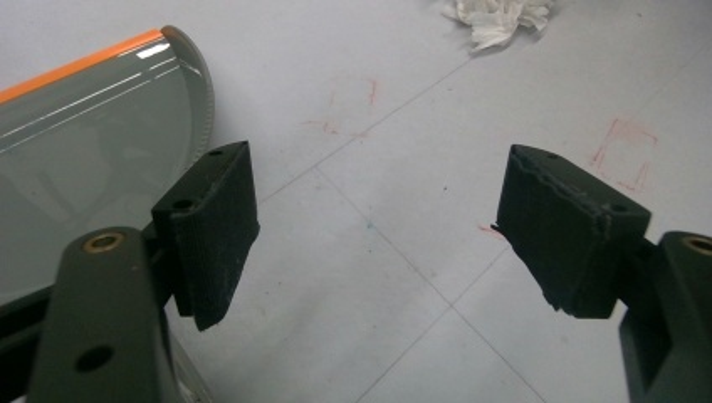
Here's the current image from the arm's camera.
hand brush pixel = no hand brush visible
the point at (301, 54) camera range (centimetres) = 22.4
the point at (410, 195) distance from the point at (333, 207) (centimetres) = 3.9
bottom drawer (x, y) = no bottom drawer visible
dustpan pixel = (86, 160)
